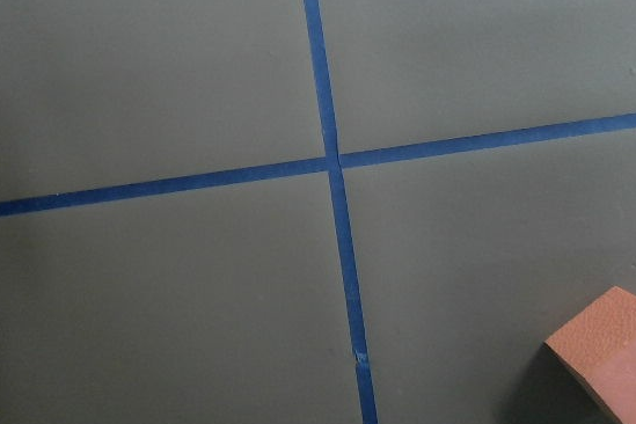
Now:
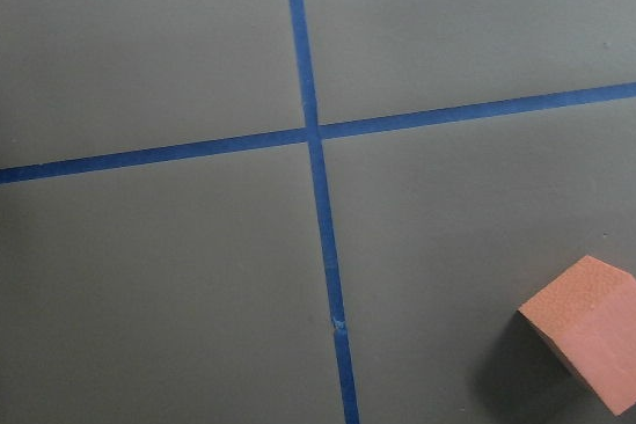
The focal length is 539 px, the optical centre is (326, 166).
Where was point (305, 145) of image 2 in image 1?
[325, 174]
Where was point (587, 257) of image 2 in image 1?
[616, 289]
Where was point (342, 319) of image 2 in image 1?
[364, 351]
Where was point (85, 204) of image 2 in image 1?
[102, 235]
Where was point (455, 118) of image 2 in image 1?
[479, 146]
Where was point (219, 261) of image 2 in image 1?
[238, 292]
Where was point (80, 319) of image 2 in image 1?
[97, 352]
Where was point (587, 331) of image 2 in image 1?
[620, 369]
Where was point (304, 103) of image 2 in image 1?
[324, 132]
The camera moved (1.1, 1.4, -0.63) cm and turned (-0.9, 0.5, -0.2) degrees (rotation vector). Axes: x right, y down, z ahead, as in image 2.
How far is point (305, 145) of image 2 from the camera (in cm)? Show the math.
In image 1: (325, 174)
Lens distortion: small
Without the rotation = (325, 174) rotated by (0.9, -0.5, 0.2) degrees = (320, 166)
Disparity in y = 166 - 145 = 21 px
Pixels from centre = 166 - 166 = 0 px
Depth = (focal length * move down - pixels from centre * move ahead) / disparity = (539 * 1.4 - 0 * (-0.63)) / 21 = (754.6 - 0) / 21 = 754.6 / 21 = 35.9 cm
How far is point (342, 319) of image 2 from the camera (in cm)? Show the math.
In image 1: (364, 351)
Lens distortion: small
Without the rotation = (364, 351) rotated by (0.9, -0.5, 0.2) degrees = (358, 342)
Disparity in y = 342 - 319 = 23 px
Pixels from centre = 342 - 166 = 176 px
Depth = (focal length * move down - pixels from centre * move ahead) / disparity = (539 * 1.4 - 176 * (-0.63)) / 23 = (754.6 - (-110.88)) / 23 = 865.48 / 23 = 37.6 cm
